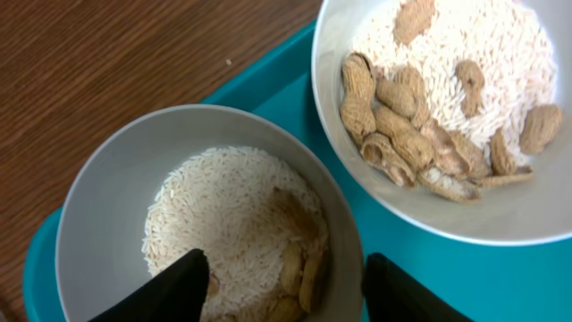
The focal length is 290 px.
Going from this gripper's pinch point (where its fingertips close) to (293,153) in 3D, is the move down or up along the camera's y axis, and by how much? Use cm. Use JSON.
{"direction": "up", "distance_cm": 3.7}

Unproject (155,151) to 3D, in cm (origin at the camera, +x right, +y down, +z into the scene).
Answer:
(-5.8, -0.5, 12.7)

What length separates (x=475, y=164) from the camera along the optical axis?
4.85 inches

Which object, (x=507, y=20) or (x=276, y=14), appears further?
(x=276, y=14)

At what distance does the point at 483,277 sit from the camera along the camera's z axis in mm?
137

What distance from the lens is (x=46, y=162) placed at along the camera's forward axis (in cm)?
17.5

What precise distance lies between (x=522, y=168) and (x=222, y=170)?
0.13m

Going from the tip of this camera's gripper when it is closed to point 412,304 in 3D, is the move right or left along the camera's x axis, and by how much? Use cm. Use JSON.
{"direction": "right", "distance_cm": 2.8}

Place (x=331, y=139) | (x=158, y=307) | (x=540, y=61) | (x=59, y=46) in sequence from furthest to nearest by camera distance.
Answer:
(x=59, y=46), (x=540, y=61), (x=331, y=139), (x=158, y=307)

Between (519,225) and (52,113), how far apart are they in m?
0.24

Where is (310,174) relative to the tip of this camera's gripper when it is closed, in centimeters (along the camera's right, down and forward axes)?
(1.1, -2.8, 2.4)

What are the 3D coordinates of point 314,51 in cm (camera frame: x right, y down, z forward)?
(0.9, -3.6, 9.6)

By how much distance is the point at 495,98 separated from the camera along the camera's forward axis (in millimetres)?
126

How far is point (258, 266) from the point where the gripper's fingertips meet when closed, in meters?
0.05

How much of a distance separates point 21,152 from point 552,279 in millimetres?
297

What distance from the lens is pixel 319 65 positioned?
10.1cm

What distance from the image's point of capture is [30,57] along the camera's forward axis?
176mm

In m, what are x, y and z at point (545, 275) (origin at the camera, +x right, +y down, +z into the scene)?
(0.120, 0.052, 0.133)

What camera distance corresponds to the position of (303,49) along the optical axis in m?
0.14

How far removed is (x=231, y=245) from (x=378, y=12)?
0.413 feet

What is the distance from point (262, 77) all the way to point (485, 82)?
0.10 m

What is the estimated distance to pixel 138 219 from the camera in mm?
138

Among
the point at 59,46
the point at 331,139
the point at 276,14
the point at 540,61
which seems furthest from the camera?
the point at 59,46

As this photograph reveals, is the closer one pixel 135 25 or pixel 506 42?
pixel 506 42

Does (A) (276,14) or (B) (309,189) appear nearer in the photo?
(B) (309,189)

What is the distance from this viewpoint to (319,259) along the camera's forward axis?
0.13 metres

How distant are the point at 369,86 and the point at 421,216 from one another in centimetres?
5.8
